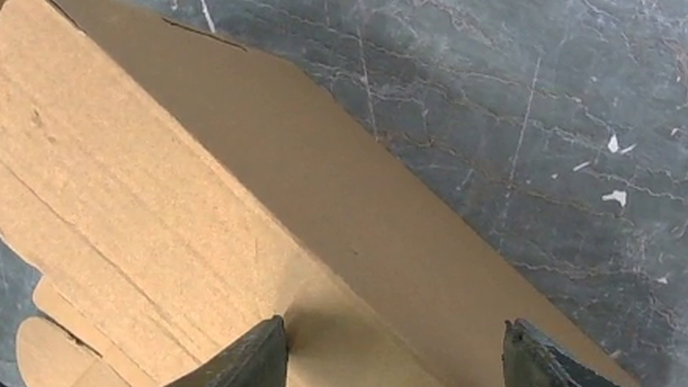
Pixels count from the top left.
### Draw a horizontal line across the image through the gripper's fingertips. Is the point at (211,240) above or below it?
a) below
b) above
b) above

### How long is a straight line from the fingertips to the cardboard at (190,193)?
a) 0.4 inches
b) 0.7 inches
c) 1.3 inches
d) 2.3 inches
d) 2.3 inches

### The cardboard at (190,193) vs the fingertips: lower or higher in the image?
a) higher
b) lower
a) higher

